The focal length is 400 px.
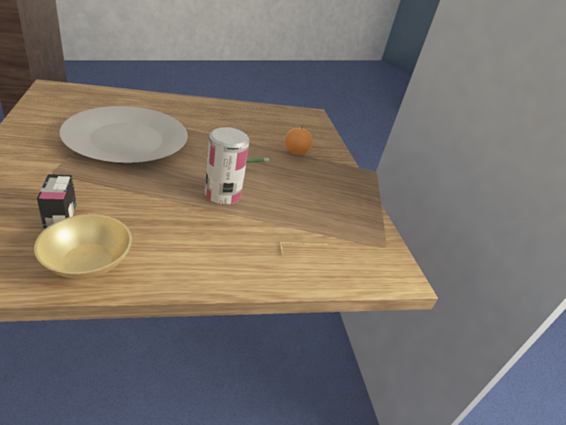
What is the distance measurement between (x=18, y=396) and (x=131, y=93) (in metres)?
0.910

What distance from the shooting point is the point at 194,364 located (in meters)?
1.313

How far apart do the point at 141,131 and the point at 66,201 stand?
318 millimetres

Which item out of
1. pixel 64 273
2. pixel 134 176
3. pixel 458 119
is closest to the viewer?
pixel 64 273

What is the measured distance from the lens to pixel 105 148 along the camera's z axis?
77.9cm

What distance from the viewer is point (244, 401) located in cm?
124.6

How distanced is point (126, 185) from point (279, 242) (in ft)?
0.950

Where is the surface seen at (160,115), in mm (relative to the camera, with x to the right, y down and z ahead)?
(-275, -219, 903)

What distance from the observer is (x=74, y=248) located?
0.562 m

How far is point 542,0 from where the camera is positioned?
29.10 inches

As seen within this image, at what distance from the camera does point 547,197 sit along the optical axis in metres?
0.715

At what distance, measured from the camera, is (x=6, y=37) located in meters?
1.349

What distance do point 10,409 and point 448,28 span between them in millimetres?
1543

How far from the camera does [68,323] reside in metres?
1.347

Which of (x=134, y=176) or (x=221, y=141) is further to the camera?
(x=134, y=176)

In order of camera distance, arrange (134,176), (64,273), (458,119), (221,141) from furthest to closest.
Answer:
(458,119), (134,176), (221,141), (64,273)

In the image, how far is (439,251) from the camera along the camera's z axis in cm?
100.6

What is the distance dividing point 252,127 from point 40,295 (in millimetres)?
619

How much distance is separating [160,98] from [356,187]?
54.8cm

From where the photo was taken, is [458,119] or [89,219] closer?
[89,219]

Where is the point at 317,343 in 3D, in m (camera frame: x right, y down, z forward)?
(0.125, 0.480, 1.464)

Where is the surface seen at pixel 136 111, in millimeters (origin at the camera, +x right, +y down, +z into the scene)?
(-330, -226, 899)

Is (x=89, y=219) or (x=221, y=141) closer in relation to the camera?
(x=89, y=219)
